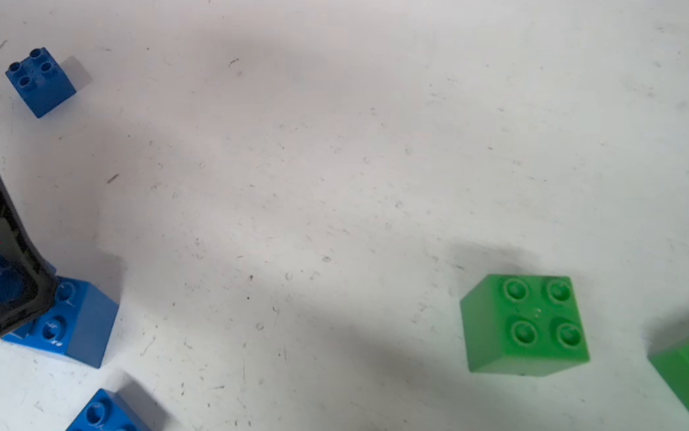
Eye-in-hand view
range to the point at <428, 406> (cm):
22
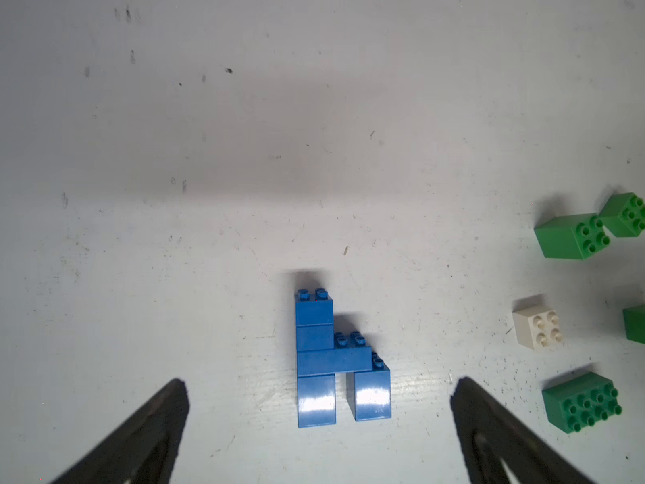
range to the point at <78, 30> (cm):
23
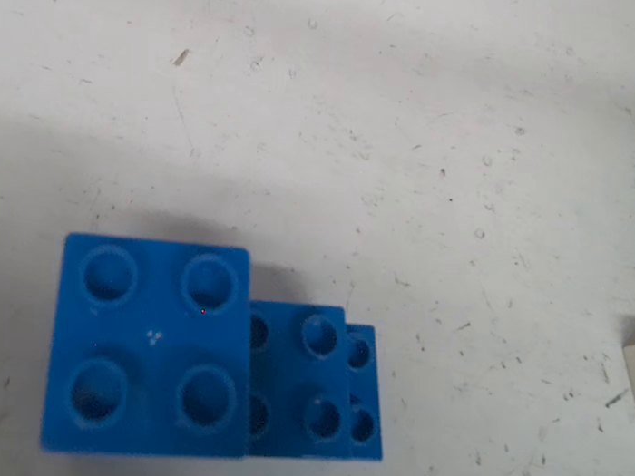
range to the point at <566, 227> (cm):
25
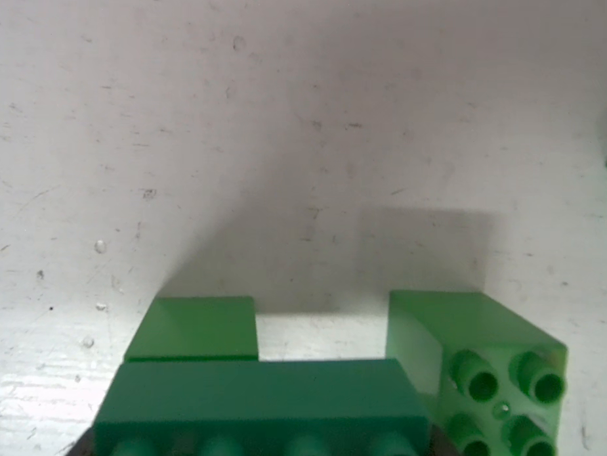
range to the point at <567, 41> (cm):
14
